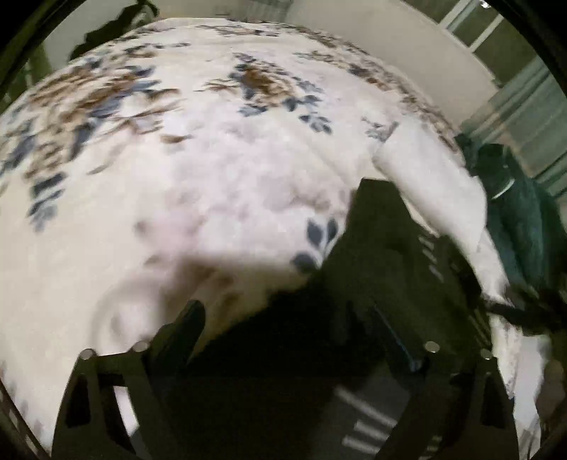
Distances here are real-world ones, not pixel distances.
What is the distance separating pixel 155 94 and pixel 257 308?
285 mm

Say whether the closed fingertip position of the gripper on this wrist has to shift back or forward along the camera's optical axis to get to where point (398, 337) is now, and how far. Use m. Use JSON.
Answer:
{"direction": "back", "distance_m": 0.056}

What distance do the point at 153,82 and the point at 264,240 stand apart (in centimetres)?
27.8

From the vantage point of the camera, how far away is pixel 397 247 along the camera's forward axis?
225 millimetres

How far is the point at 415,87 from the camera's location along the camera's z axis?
74.2cm

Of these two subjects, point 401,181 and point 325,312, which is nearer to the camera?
point 325,312

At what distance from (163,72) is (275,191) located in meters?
0.272

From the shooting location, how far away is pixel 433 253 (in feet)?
0.808

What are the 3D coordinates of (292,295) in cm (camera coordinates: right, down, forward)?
(0.6, 4.5, 17.6)

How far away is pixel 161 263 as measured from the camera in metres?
0.147

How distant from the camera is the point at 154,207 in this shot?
0.159 meters

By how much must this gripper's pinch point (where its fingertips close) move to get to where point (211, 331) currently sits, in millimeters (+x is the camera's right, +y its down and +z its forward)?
(-53, 32, 13)

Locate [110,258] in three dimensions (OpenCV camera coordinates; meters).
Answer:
(-0.137, 0.014, 0.130)

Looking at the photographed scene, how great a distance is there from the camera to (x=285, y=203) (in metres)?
0.209

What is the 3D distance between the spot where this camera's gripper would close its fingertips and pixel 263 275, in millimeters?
48

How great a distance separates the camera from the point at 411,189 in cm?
28.3

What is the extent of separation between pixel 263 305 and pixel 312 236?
8.1cm

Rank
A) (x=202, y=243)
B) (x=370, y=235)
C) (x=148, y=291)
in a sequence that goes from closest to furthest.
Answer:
(x=148, y=291) < (x=202, y=243) < (x=370, y=235)

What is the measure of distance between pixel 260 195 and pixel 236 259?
6.8 centimetres

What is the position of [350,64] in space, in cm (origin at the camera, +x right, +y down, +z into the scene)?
(20.6, -55.6, 49.4)

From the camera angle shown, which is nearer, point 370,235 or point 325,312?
point 325,312

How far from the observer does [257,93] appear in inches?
10.22

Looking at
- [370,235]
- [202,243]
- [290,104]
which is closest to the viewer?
[202,243]

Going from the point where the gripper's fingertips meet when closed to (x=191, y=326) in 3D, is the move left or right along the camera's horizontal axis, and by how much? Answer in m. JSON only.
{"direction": "left", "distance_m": 0.051}

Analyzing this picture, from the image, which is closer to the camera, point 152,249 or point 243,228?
point 152,249

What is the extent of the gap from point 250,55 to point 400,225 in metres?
0.416

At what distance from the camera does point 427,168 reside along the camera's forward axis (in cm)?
29.3
